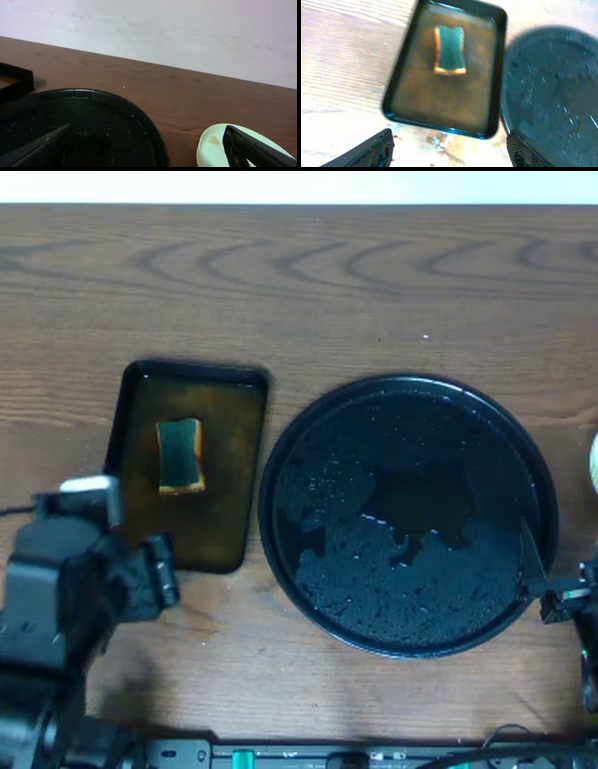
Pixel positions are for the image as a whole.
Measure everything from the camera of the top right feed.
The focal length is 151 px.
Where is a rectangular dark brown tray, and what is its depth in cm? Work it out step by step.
Pixel: (440, 102)
Opposite edges: (400, 53), (501, 74)
Span in pixels = √((501 - 400)² + (74 - 53)²) = 103 px
Real span ≈ 18.8 cm
Depth = focal length × real span / span in pixels = 151 × 18.8 / 103 = 27.6 cm
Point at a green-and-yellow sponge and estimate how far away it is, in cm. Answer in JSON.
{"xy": [450, 55], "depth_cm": 27.2}
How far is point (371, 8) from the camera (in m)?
0.308
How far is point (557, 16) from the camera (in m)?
0.389
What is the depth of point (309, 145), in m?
0.225
